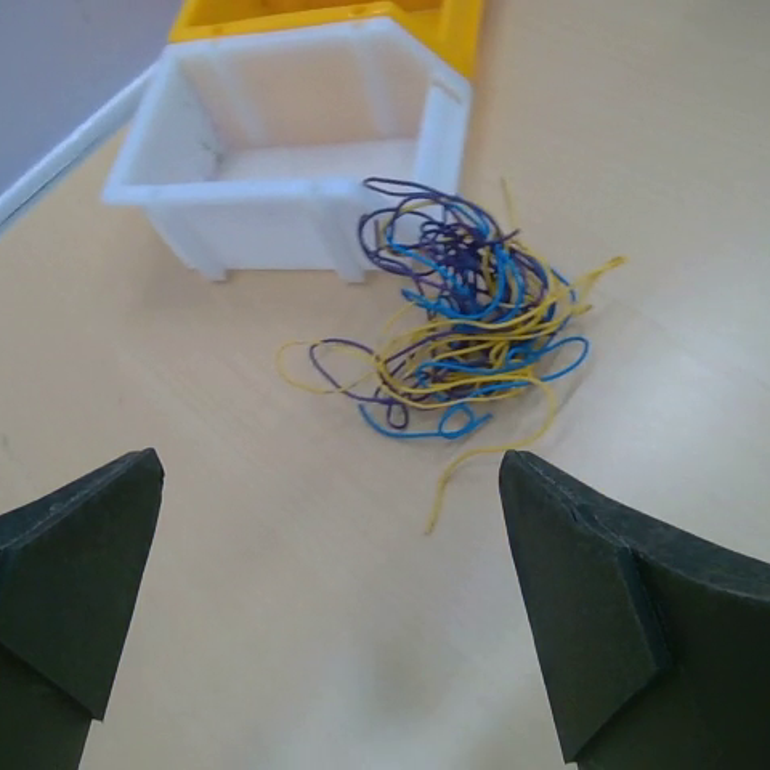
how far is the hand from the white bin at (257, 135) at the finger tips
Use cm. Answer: 33.5
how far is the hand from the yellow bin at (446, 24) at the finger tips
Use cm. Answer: 32.4
